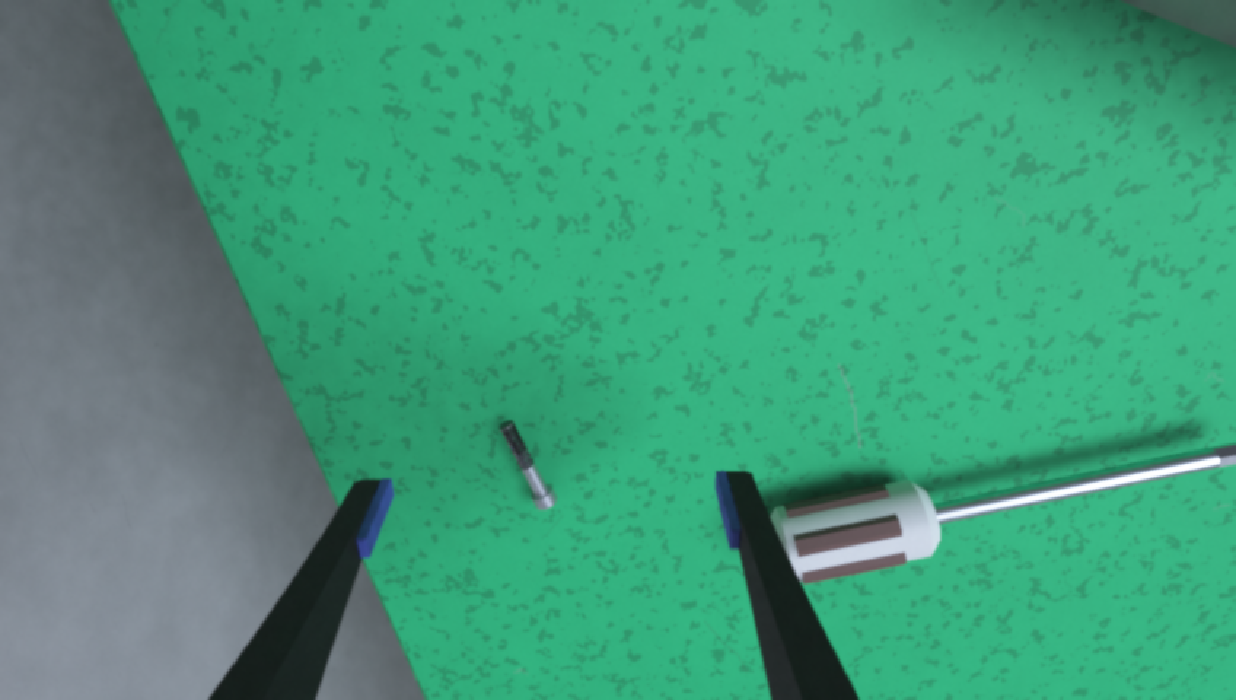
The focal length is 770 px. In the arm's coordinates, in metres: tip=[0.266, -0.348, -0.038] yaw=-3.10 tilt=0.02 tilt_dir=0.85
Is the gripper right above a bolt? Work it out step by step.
Bolt: pixel (528, 467)
Spot straight below the gripper: (563, 392)
Error right in the picture: about -0.010 m
Error up in the picture: about -0.020 m
Picture right, in the arm's axes = (cos(yaw), sin(yaw)) = (cos(-3.10), sin(-3.10)) = (-0.999, -0.042)
Picture up, in the arm's axes = (-sin(yaw), cos(yaw)) = (0.042, -0.999)
Move = error right * picture right + error up * picture up = -0.010 * (-0.999, -0.042) + (-0.020) * (0.042, -0.999) = (0.009, 0.020) m
New position = tip + move = (0.266, -0.348) + (0.009, 0.020) = (0.275, -0.328) m
Distance to move = sqrt(0.009^2 + 0.020^2) = 0.022 m
Lined up (within 0.02 m)? 0.022 >= 0.02, so no
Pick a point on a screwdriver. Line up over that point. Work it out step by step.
Screwdriver: pixel (913, 521)
Spot straight below the gripper: (563, 392)
Error right in the picture: about 0.087 m
Error up in the picture: about -0.028 m
Picture right, in the arm's axes = (cos(yaw), sin(yaw)) = (cos(-3.10), sin(-3.10)) = (-0.999, -0.042)
Picture up, in the arm's axes = (-sin(yaw), cos(yaw)) = (0.042, -0.999)
Move = error right * picture right + error up * picture up = 0.087 * (-0.999, -0.042) + (-0.028) * (0.042, -0.999) = (-0.088, 0.024) m
New position = tip + move = (0.266, -0.348) + (-0.088, 0.024) = (0.178, -0.324) m
Distance to move = sqrt((-0.088)^2 + 0.024^2) = 0.091 m
Lined up to begin with (within 0.02 m)? 0.091 >= 0.02, so no
